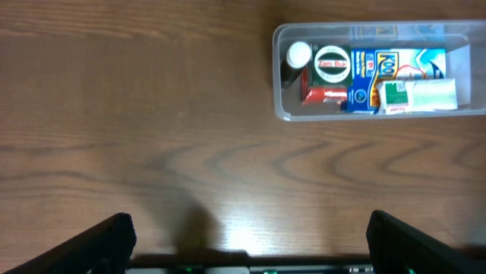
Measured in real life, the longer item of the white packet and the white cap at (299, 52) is the white packet.
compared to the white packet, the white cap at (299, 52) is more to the left in this shot.
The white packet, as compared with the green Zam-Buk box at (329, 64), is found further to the right in the image.
